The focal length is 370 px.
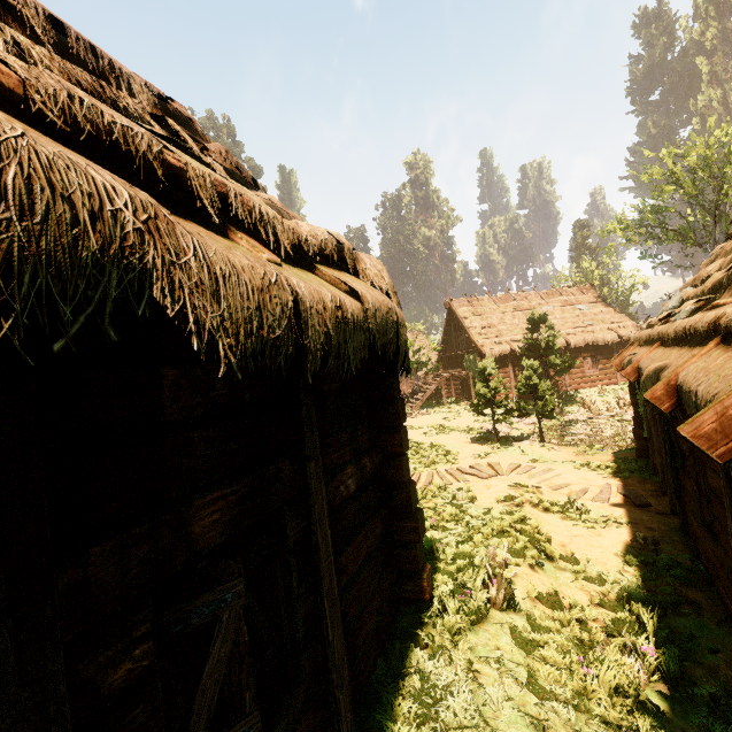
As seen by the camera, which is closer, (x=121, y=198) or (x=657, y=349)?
(x=121, y=198)

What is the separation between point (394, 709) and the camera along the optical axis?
329 cm

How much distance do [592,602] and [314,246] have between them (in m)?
6.49

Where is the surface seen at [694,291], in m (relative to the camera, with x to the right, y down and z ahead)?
(7.27, -1.66, 8.13)

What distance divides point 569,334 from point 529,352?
4882 mm

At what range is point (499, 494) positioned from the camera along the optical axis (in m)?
9.65

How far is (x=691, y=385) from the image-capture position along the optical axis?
141 inches

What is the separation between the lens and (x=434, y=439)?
17.3 m

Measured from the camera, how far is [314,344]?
211 centimetres

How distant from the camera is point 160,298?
114 cm

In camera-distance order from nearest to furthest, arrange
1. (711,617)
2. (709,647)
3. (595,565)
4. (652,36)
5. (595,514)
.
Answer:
(709,647) → (711,617) → (595,565) → (595,514) → (652,36)

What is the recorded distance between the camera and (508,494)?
9.56m

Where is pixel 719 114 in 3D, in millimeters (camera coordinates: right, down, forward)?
(66948, -47654, 69357)

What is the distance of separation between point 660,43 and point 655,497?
107 meters

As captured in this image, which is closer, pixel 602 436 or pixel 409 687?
pixel 409 687

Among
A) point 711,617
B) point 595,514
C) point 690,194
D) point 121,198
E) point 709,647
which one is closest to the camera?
point 121,198

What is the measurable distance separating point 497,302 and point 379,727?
28114 millimetres

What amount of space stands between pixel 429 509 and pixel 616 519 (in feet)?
13.5

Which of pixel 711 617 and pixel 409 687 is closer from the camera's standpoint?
pixel 409 687

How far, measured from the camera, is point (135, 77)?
3.06 m

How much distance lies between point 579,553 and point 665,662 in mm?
2973

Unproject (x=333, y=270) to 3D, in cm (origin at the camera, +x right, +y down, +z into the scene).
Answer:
(-29, -87, 333)

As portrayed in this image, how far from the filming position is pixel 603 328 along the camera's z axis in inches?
1027
